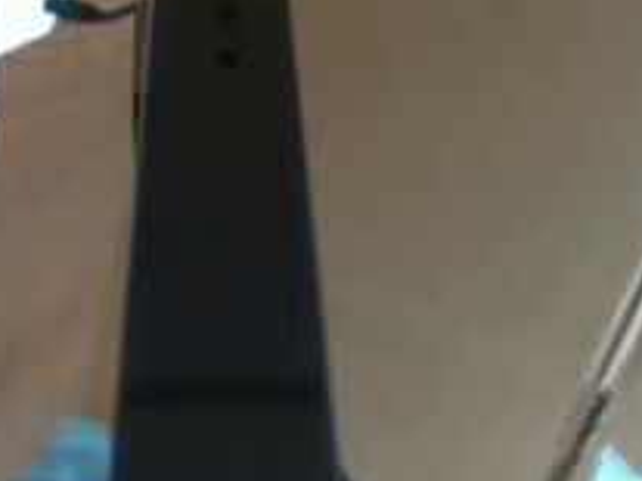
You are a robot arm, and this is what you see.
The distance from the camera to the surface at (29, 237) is 67.7 centimetres.
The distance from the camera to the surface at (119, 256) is 91.2 centimetres.
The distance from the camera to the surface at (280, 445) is 7.2 centimetres.
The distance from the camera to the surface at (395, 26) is 79.5 centimetres.
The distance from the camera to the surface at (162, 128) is 9.5 centimetres.
